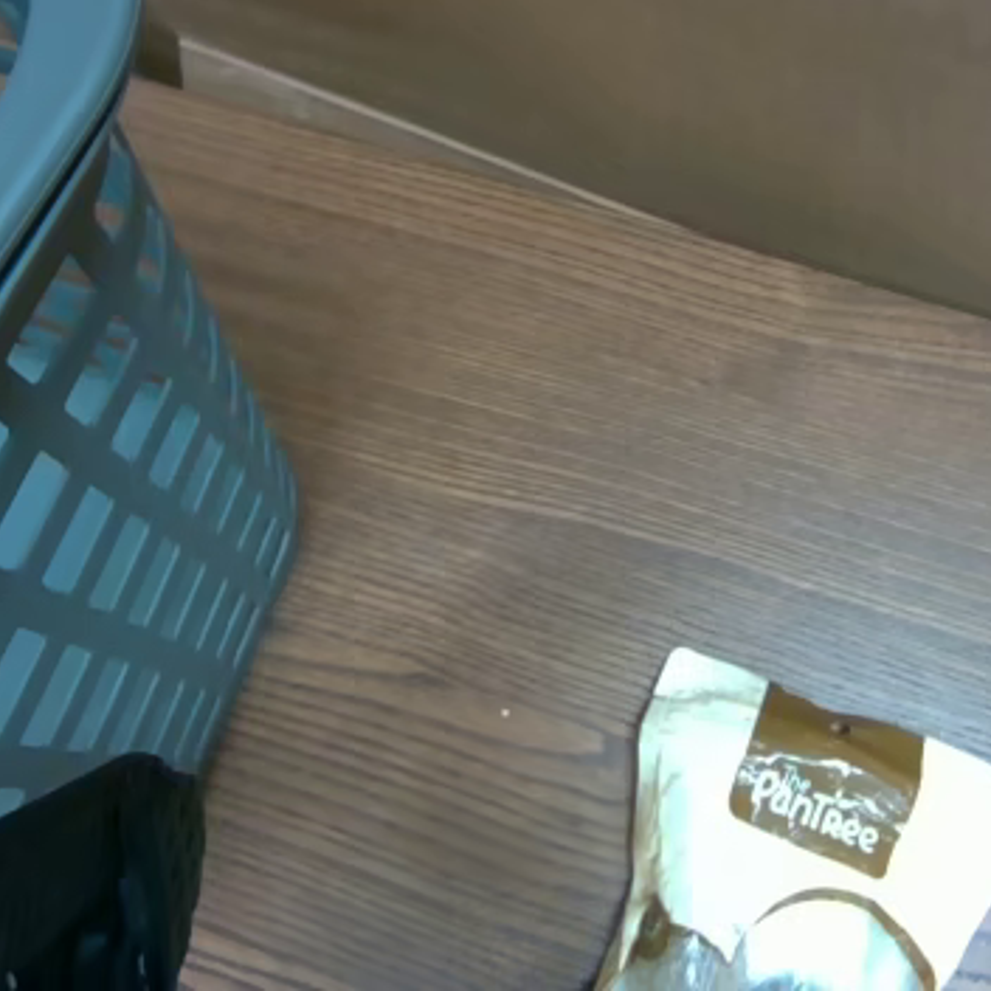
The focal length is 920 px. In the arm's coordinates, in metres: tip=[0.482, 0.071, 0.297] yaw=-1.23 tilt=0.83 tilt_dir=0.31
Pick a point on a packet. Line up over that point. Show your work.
Packet: pixel (823, 826)
Where the gripper would land: (599, 839)
Gap right in the picture: about 0.088 m
Gap up in the picture: about 0.005 m
Picture right, in the arm's axes = (cos(yaw), sin(yaw)) = (cos(-1.23), sin(-1.23)) = (0.334, -0.942)
Picture up, in the arm's axes = (-sin(yaw), cos(yaw)) = (0.942, 0.334)
Move = gap right * picture right + gap up * picture up = 0.088 * (0.334, -0.942) + 0.005 * (0.942, 0.334) = (0.034, -0.081) m
Goal = tip + move = (0.482, 0.071) + (0.034, -0.081) = (0.516, -0.010) m
Distance to move = sqrt(0.034^2 + (-0.081)^2) = 0.088 m
Lined up to begin with (within 0.02 m)? 0.088 >= 0.02, so no
